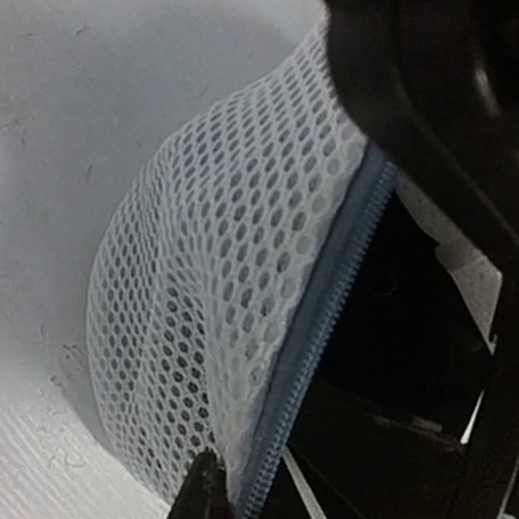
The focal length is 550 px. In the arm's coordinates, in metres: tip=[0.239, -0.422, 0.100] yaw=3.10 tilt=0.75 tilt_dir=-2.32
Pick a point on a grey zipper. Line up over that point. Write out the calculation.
Grey zipper: pixel (359, 215)
Spot straight below the gripper: (165, 426)
Error right in the picture ~ 0.001 m
Error up in the picture ~ 0.048 m
Picture right, in the arm's axes = (cos(yaw), sin(yaw)) = (cos(3.10), sin(3.10)) = (-0.999, 0.042)
Picture up, in the arm's axes = (-sin(yaw), cos(yaw)) = (-0.042, -0.999)
Move = error right * picture right + error up * picture up = 0.001 * (-0.999, 0.042) + 0.048 * (-0.042, -0.999) = (-0.003, -0.048) m
Goal = tip + move = (0.239, -0.422) + (-0.003, -0.048) = (0.236, -0.470) m
Distance to move = sqrt((-0.003)**2 + (-0.048)**2) = 0.048 m
Lined up before moving (within 0.02 m)? 0.048 >= 0.02, so no
